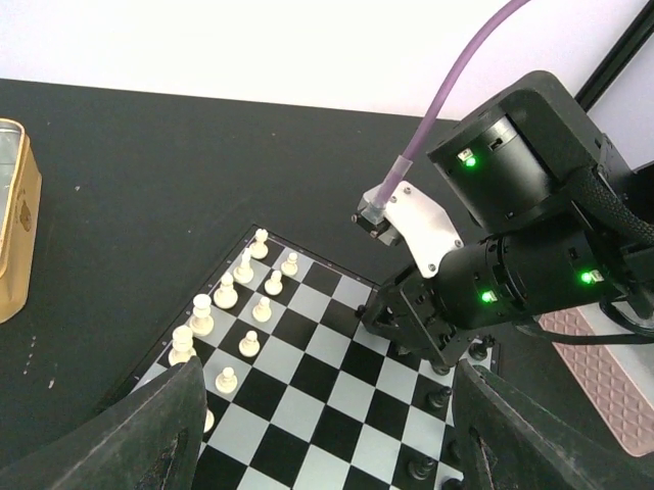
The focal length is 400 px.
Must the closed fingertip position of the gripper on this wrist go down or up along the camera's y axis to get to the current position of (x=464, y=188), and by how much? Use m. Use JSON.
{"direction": "up", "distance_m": 0.064}

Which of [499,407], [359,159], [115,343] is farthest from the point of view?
[359,159]

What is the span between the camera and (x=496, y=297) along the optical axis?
238mm

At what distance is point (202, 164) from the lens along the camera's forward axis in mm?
472

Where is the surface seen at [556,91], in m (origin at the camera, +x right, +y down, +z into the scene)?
(0.107, -0.074, 0.187)

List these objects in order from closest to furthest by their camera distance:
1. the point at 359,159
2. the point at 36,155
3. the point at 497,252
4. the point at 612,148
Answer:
1. the point at 612,148
2. the point at 497,252
3. the point at 36,155
4. the point at 359,159

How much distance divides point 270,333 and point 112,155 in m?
0.283

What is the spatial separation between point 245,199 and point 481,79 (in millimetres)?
518

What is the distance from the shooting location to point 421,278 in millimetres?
274

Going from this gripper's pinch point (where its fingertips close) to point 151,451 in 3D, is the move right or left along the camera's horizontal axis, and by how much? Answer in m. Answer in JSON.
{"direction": "left", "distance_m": 0.032}

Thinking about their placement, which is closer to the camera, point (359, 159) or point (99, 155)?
point (99, 155)

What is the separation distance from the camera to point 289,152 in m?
0.531

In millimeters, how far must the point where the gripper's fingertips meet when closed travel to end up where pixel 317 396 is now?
227

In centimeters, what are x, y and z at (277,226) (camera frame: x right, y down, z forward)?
(-5.6, -2.3, 43.7)

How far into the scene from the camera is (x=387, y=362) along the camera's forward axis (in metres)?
0.344

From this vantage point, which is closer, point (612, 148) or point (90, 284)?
point (612, 148)

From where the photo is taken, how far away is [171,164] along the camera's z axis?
45.8cm

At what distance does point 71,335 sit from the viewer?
305 mm

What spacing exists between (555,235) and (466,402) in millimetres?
154

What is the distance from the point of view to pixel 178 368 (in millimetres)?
84

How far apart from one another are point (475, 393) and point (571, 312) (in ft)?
1.298

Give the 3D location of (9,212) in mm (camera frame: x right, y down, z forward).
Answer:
(-240, -26, 298)

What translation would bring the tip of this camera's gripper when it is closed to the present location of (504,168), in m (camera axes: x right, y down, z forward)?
(0.085, -0.071, 0.099)

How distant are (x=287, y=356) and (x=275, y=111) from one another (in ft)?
1.292

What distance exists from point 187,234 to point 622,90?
826 mm

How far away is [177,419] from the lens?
0.079 meters

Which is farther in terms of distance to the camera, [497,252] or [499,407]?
[497,252]
